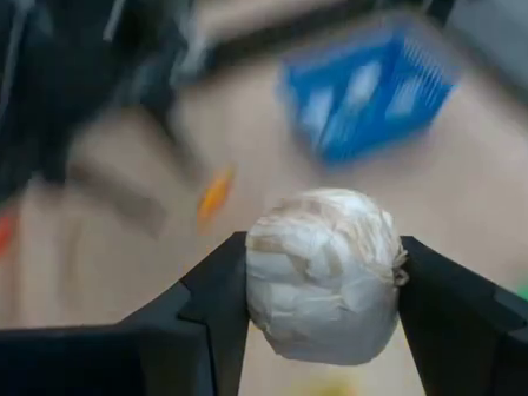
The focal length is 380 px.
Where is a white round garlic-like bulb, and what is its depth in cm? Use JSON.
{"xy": [327, 256], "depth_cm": 9.1}
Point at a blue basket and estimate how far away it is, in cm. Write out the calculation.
Position in the image: (368, 85)
Opposite edges: (291, 118), (449, 63)
Apparent span = √((449 - 291)² + (118 - 63)²) = 167 px
Physical span ≈ 20.2 cm
Distance = focal length × physical span / apparent span = 380 × 20.2 / 167 = 46.0 cm
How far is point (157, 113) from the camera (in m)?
0.260
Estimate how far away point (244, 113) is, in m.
0.441
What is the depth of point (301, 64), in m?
0.399
